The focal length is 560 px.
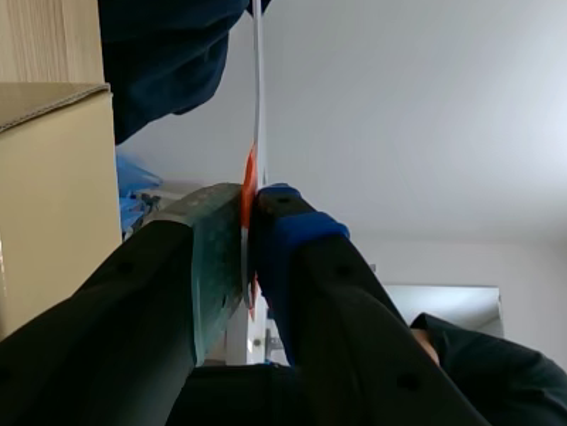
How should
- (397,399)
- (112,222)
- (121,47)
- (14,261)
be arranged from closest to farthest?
(397,399)
(14,261)
(112,222)
(121,47)

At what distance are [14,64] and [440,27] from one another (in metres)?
1.097

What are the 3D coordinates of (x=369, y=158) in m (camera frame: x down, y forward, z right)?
(-0.182, 1.825, 0.284)

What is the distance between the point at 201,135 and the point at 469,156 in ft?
2.821

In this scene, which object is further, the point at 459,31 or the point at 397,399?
the point at 459,31

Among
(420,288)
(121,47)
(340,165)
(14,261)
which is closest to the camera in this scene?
(14,261)

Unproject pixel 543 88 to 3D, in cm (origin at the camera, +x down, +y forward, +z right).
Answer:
(-32.2, 139.7, 67.5)

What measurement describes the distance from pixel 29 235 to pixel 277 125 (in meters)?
1.555

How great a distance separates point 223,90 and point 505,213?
121.7 centimetres

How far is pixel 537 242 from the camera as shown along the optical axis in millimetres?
2321

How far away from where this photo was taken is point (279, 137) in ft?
5.743

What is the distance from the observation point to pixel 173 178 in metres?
2.060

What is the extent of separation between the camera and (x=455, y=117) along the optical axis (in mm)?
1557

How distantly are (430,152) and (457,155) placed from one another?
0.282 feet

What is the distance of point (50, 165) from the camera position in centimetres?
17.8

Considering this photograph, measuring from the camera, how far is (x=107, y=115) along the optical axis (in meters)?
0.223

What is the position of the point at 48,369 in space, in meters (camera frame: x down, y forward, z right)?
(0.018, 0.065, -0.027)

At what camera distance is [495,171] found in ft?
5.969

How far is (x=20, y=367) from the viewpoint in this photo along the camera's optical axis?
0.065 meters

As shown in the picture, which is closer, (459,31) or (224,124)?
(459,31)

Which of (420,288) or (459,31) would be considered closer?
(459,31)

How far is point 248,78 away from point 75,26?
42.98 inches

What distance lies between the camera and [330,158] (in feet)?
6.066
